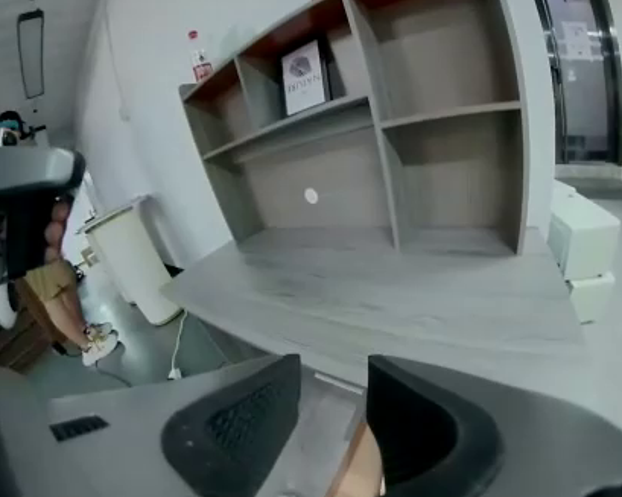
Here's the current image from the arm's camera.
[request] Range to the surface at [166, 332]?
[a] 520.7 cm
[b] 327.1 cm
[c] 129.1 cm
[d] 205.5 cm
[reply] c
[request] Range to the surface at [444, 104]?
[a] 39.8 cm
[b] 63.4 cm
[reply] a
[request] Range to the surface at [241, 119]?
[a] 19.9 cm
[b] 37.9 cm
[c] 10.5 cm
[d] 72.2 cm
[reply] d
